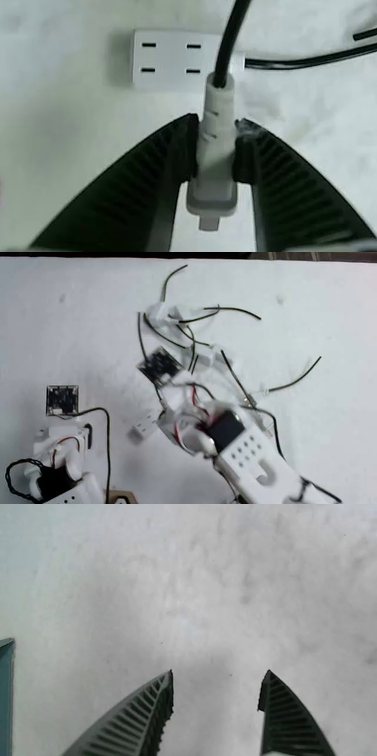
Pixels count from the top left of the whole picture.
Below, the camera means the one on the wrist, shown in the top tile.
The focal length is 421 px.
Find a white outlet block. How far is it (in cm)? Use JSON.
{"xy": [176, 58], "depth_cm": 22.3}
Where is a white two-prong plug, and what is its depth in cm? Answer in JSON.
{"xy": [211, 175], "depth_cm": 12.8}
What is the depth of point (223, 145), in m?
0.13
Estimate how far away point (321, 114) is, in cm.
22.2
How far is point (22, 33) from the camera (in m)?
0.22
